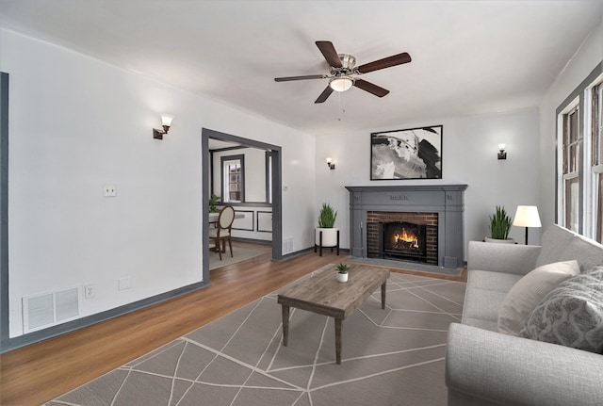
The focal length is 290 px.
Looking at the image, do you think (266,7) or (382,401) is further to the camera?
(266,7)

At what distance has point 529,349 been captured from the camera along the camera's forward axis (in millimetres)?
980

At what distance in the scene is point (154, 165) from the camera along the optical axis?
3.16 metres

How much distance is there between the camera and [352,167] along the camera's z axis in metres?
5.76

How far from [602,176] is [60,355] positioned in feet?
14.6

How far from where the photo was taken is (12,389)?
1775 mm

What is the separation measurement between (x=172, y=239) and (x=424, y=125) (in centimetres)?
438

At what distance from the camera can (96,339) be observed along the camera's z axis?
2.38 metres

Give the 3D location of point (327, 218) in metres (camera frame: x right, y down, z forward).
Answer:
(0.51, 0.29, 5.63)

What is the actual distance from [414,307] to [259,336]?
163 cm

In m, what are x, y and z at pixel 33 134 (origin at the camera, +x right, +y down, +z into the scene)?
(-2.16, -0.55, 2.32)

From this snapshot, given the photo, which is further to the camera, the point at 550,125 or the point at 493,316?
the point at 550,125

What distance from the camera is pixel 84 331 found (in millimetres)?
2529

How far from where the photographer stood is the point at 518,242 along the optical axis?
4.50 m

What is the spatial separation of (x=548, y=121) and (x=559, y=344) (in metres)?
3.83

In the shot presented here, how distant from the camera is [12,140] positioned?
7.28ft

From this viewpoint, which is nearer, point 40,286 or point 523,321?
point 523,321

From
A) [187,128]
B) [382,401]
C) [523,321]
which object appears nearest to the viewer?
[523,321]

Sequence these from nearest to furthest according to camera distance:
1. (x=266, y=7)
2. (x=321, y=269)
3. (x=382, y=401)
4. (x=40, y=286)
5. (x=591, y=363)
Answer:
(x=591, y=363) → (x=382, y=401) → (x=266, y=7) → (x=40, y=286) → (x=321, y=269)

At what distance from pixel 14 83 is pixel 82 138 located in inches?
22.2

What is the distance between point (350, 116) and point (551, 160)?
269 centimetres

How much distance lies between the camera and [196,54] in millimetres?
2604

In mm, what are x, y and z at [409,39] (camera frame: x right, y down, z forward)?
(880, -1337, 2352)
